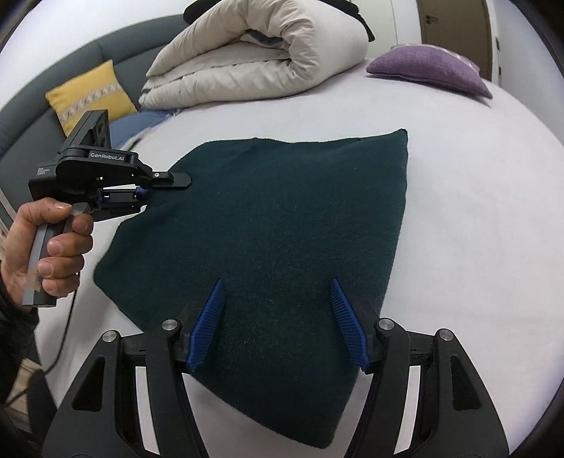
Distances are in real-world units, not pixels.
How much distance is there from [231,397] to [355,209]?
5.83 inches

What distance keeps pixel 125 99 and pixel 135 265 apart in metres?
1.302

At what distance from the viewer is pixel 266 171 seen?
0.634 ft

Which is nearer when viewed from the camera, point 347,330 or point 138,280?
point 347,330

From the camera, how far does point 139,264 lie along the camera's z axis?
0.169m

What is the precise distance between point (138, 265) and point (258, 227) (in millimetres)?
119

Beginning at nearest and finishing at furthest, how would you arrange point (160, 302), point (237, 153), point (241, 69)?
point (160, 302) < point (237, 153) < point (241, 69)

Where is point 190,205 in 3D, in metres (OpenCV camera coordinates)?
(-0.082, -0.024, 0.194)

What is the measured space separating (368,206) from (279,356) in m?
0.117

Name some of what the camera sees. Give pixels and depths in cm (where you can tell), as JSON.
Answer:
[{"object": "dark green knitted garment", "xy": [268, 225], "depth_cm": 15.8}, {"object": "purple cushion", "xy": [430, 70]}, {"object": "rolled beige duvet", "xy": [253, 56], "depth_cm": 50.3}, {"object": "yellow cushion", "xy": [87, 95]}, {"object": "white bed", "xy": [476, 218]}]

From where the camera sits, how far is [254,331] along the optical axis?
0.113 metres

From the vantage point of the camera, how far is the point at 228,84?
0.528 m

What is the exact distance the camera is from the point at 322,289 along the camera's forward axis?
122 mm

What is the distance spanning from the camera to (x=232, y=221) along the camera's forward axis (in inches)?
6.73

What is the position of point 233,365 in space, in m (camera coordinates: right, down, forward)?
(-0.025, 0.076, 0.105)

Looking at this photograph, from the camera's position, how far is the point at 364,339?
0.229 feet

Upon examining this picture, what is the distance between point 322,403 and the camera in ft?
0.287

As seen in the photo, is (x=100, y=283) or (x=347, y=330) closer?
(x=347, y=330)
